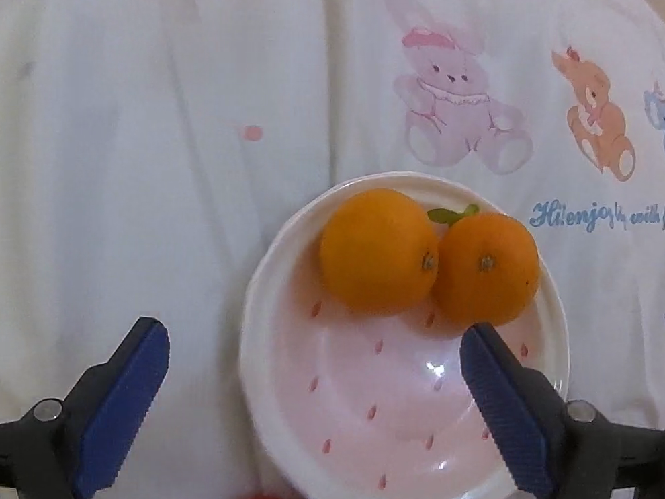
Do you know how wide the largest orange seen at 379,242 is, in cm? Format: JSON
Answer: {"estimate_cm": 5.6}
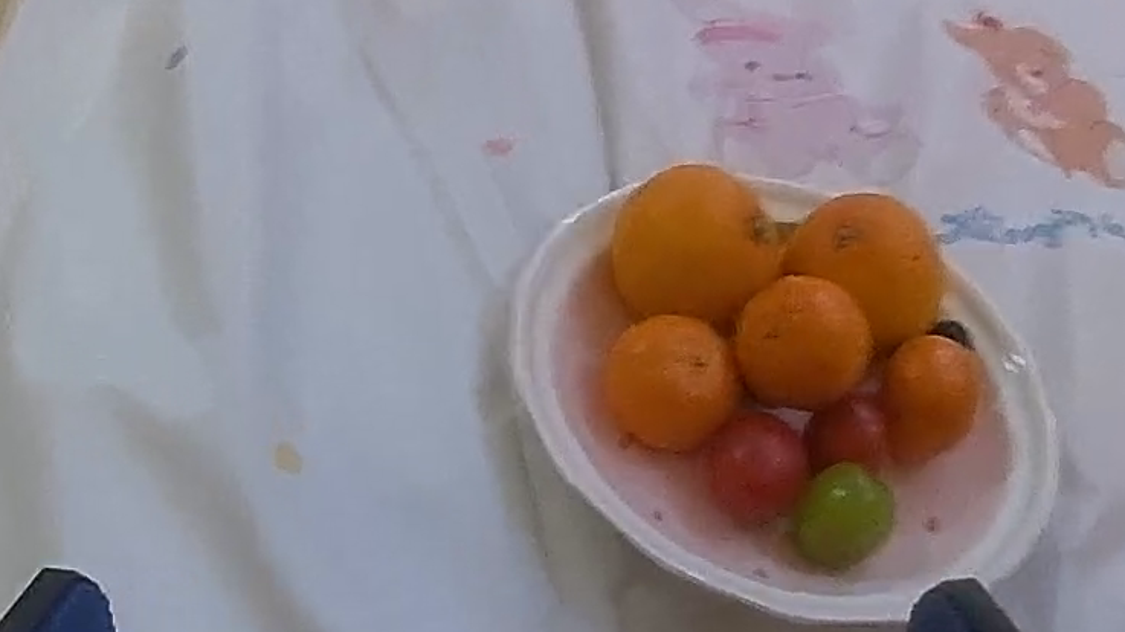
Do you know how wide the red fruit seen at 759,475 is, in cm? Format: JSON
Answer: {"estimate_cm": 3.4}
